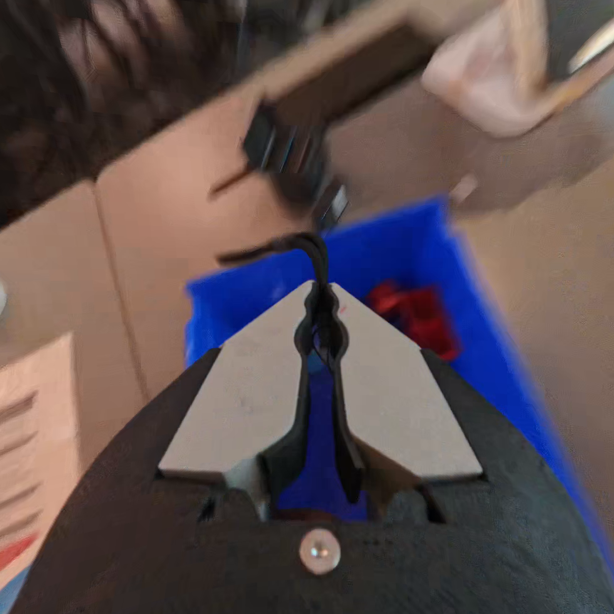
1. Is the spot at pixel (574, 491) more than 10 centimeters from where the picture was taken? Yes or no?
Yes
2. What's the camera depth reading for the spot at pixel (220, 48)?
185.0 centimeters
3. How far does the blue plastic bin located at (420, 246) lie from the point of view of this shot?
28.4 centimeters
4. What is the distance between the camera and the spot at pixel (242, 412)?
7.6 centimeters
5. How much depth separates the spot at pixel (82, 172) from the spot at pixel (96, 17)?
35.7 centimeters
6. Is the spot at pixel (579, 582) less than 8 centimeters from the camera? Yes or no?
Yes
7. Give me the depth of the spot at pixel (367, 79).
46.5 centimeters
